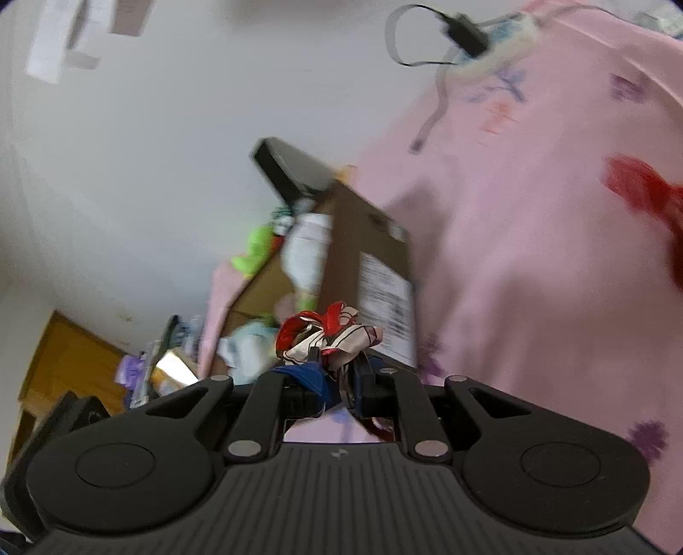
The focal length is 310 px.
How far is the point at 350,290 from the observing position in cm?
25.2

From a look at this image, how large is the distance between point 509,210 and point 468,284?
7.7 centimetres

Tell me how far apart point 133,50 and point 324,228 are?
0.663 meters

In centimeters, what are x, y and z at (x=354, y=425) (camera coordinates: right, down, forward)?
(1.2, 14.2, 28.6)

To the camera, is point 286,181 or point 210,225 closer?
point 286,181

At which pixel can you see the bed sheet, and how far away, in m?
(534, 278), 0.196 m

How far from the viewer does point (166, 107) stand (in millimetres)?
582

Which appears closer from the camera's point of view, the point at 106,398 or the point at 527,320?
the point at 527,320

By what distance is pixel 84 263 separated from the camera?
3.736 feet

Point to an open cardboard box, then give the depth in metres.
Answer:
[363, 256], 0.288 metres

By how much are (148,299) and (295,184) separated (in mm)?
1102

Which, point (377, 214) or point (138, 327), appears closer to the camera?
point (377, 214)

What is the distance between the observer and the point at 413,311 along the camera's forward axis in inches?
11.54

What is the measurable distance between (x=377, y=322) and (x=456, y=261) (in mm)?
96

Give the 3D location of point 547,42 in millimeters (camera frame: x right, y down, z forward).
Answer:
(278, -319, 269)

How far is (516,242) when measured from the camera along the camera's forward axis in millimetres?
222

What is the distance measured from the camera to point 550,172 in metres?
0.217

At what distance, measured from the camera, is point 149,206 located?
841 mm

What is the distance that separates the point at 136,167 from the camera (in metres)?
0.723
